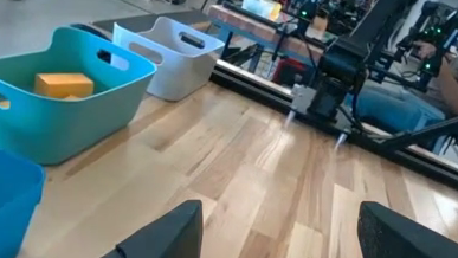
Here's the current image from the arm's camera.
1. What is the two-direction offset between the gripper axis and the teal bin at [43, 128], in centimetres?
It's 19 cm left and 4 cm down in the gripper's frame.
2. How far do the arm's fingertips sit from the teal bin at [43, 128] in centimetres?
30 cm, roughly.
